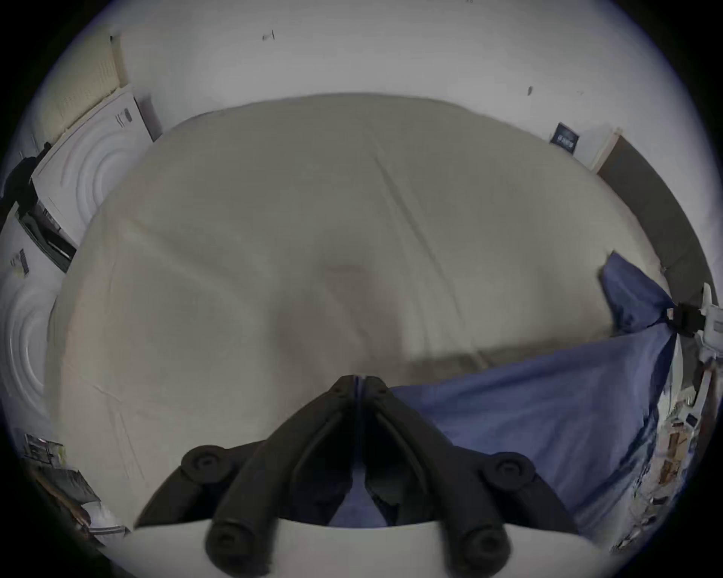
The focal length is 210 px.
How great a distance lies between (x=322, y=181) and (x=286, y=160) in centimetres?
9.2

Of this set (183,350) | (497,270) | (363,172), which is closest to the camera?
(183,350)

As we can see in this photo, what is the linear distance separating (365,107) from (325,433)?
1.918 feet

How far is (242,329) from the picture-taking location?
6.50 inches

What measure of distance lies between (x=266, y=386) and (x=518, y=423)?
25.2 cm

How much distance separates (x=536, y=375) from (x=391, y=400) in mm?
200

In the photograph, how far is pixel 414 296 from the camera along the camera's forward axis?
0.605 ft

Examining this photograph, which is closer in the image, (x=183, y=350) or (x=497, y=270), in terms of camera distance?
(x=183, y=350)

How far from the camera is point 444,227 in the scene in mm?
222

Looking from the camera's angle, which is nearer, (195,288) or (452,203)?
(195,288)

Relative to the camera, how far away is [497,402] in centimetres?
16.6

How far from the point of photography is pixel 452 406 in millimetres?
166

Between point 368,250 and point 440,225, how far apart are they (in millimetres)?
91

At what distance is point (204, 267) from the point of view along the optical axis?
0.620 ft

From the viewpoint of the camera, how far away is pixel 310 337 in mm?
166

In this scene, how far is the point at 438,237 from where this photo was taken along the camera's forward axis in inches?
8.46

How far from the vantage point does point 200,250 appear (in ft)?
0.650

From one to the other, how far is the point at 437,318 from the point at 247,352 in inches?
6.46

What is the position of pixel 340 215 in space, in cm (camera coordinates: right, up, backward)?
(-2.4, 8.1, -22.2)

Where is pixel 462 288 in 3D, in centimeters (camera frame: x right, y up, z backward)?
(9.6, 0.1, -19.0)

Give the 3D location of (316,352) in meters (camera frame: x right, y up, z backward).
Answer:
(-0.036, -0.049, -0.161)

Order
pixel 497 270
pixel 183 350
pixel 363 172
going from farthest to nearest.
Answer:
pixel 363 172 → pixel 497 270 → pixel 183 350

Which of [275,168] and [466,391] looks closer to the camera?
[466,391]
